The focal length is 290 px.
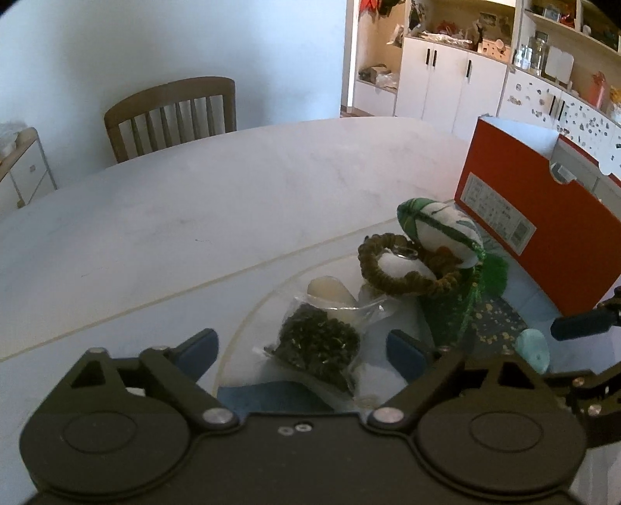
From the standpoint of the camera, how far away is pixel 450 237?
17.0cm

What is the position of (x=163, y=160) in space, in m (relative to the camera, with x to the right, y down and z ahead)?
(-0.196, -0.142, 0.342)

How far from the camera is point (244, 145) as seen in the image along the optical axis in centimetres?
36.8

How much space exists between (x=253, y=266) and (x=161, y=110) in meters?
0.82

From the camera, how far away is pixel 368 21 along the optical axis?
1921 millimetres

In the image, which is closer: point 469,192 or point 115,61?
point 469,192

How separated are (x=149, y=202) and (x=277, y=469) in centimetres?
30.0

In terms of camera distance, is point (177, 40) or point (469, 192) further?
point (177, 40)

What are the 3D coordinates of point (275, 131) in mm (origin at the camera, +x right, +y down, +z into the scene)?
(-48, -200, 403)

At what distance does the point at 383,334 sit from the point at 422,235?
0.07 metres

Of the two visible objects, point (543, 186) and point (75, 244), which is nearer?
point (543, 186)

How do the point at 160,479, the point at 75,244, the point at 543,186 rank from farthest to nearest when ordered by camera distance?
the point at 75,244, the point at 543,186, the point at 160,479

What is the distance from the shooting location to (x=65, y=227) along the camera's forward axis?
24.6 cm

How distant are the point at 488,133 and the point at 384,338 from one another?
0.22 m

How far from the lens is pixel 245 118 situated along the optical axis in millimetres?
978

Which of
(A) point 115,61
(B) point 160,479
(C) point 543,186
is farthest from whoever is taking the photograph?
(A) point 115,61

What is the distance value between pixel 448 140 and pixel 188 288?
48.3cm

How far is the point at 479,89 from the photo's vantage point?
138.0 cm

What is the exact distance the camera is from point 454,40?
4.501 feet

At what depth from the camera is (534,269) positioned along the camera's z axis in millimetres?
208

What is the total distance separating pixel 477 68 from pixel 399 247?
1994mm

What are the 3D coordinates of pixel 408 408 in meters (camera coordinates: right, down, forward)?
(0.025, 0.036, 0.061)

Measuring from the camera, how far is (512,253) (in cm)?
23.1
